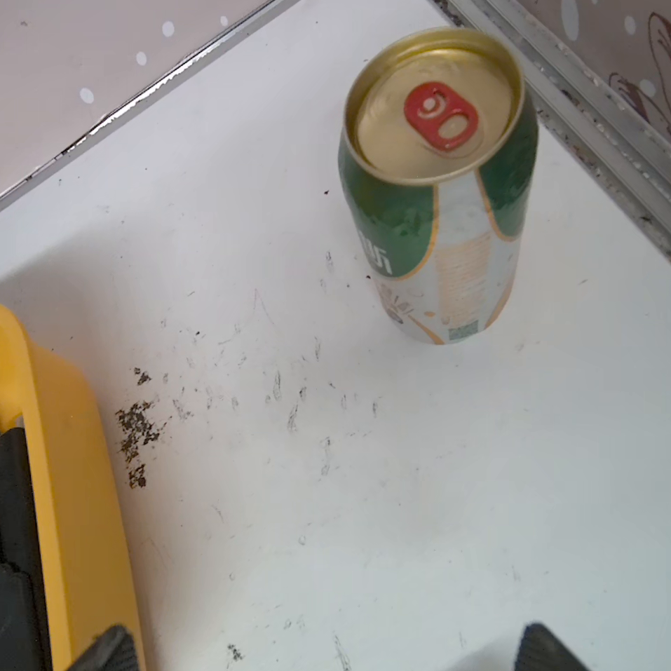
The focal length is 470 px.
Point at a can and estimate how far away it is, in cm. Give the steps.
Position in the image: (439, 138)
Edges: (340, 170), (527, 197)
Size in the image = sqrt((527 - 340)**2 + (197 - 170)**2) = 189 px
True size ~ 6.0 cm
Distance = focal length * true size / size in the image = 470 * 6.0 / 189 = 14.9 cm
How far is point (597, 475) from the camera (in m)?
0.208
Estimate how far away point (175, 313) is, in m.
0.291
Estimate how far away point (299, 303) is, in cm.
27.1
